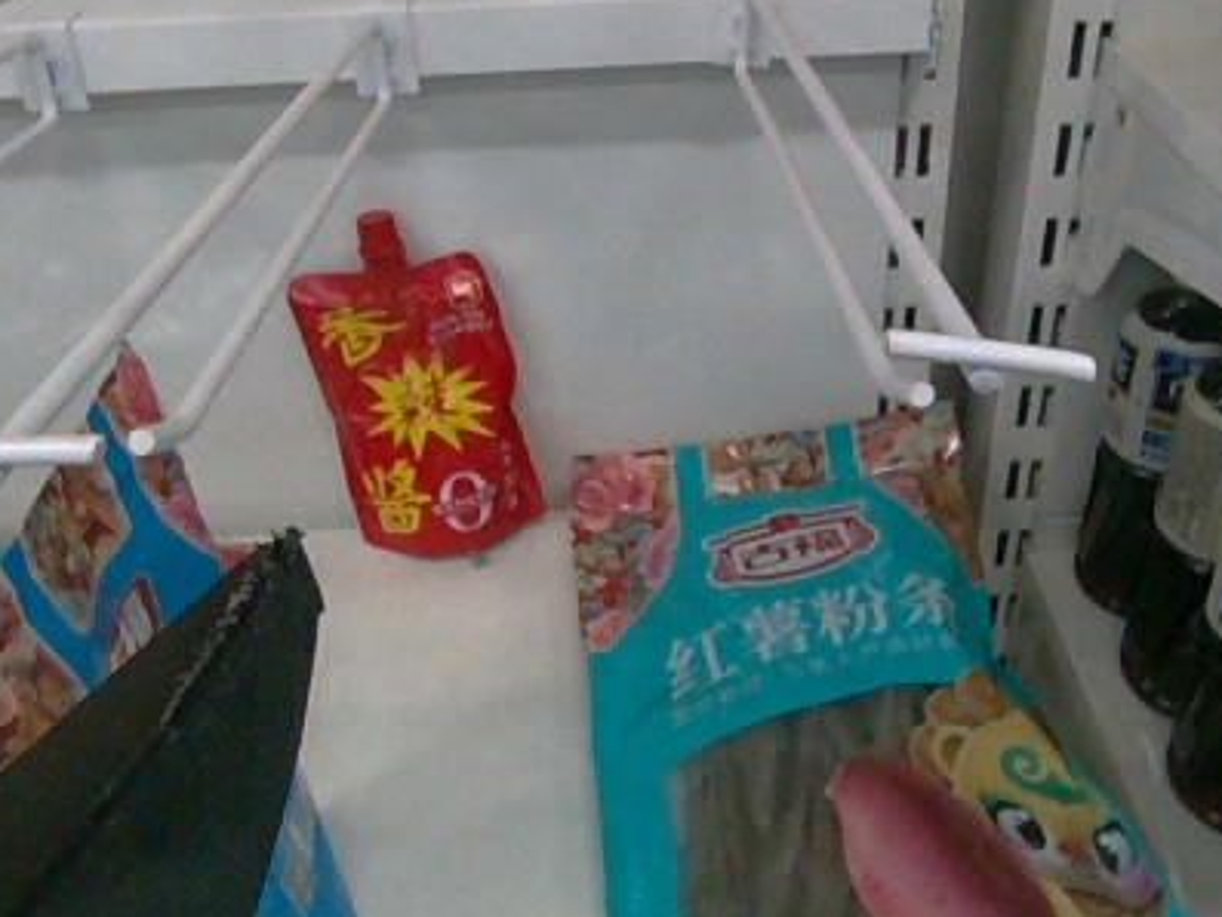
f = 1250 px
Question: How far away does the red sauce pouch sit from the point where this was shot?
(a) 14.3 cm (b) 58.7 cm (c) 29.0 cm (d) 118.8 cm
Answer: (b) 58.7 cm

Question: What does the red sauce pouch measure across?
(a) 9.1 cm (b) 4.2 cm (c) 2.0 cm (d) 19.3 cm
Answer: (a) 9.1 cm

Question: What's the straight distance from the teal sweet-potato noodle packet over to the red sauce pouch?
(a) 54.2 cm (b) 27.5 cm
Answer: (b) 27.5 cm

